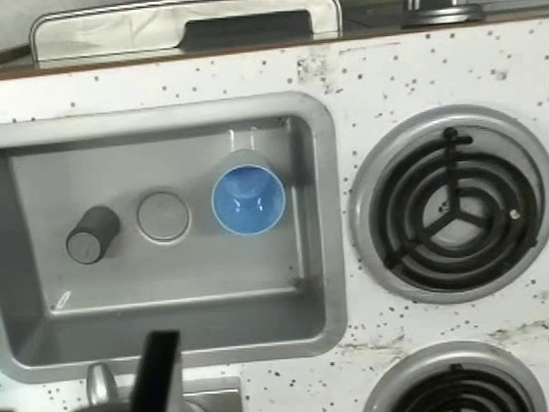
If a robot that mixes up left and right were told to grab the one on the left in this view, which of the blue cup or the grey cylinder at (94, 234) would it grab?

the blue cup

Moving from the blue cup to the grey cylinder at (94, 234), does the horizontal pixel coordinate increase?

no

